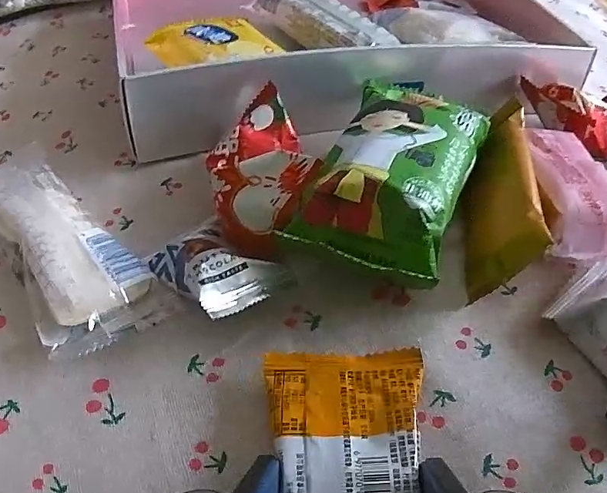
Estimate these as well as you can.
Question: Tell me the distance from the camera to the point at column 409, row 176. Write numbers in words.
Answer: Eighteen centimetres.

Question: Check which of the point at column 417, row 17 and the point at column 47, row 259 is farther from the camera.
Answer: The point at column 417, row 17.

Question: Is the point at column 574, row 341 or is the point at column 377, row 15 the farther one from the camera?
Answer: The point at column 377, row 15.

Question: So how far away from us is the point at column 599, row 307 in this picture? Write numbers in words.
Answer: Eighteen centimetres.

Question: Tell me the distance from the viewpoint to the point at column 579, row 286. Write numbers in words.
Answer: Nineteen centimetres.

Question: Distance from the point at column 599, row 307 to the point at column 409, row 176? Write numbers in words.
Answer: Eight centimetres.

